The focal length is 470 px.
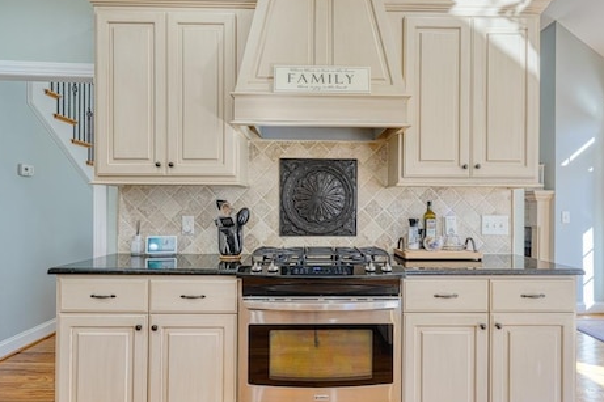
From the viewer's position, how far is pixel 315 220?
2990 millimetres

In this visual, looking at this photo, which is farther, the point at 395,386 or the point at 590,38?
the point at 590,38

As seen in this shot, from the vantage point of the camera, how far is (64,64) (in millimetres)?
3099

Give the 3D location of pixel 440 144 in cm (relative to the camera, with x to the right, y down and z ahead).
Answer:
(78, -32, 264)

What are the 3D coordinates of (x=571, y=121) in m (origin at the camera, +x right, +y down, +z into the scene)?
(3.06, -0.90, 5.28)

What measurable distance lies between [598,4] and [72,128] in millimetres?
5282

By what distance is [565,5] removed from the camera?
4.75 m

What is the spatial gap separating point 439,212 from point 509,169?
0.52m

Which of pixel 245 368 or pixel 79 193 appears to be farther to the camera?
pixel 79 193

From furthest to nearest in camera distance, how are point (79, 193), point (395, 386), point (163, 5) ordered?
point (79, 193) > point (163, 5) > point (395, 386)

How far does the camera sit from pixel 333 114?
244 cm

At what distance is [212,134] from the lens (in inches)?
104

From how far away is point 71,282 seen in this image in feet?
7.65

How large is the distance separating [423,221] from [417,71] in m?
0.91

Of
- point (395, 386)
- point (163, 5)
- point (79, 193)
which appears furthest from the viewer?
point (79, 193)

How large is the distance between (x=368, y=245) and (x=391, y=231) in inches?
6.7

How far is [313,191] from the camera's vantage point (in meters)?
2.99

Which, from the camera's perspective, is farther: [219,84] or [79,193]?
[79,193]

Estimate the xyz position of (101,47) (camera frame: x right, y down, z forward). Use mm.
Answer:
(-1089, -833, 2645)

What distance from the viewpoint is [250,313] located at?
2269 mm

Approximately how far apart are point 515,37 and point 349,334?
188cm

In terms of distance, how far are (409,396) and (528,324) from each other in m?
0.70

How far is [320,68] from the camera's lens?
8.10ft
